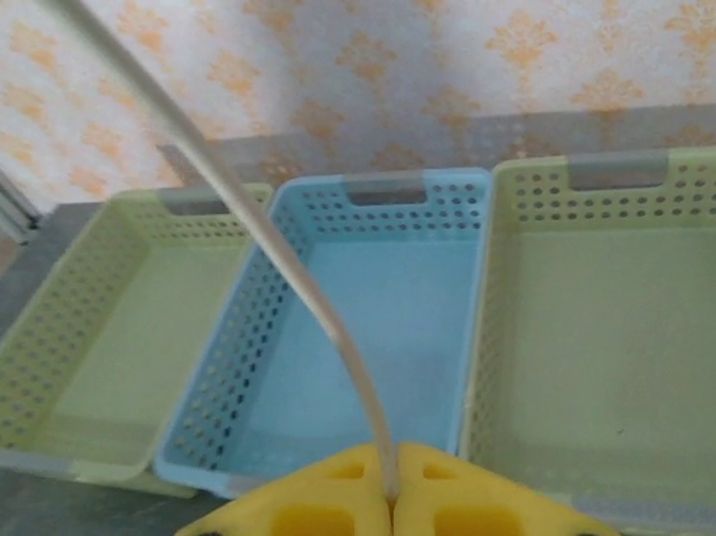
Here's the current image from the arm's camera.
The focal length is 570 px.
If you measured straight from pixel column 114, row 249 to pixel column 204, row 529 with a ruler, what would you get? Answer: 0.623 meters.
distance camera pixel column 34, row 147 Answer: 0.747 meters.
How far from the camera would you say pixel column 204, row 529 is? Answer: 0.067 meters.
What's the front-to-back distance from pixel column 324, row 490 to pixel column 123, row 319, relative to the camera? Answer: 0.549 meters.
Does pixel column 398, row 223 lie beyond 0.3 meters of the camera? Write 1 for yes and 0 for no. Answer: 1
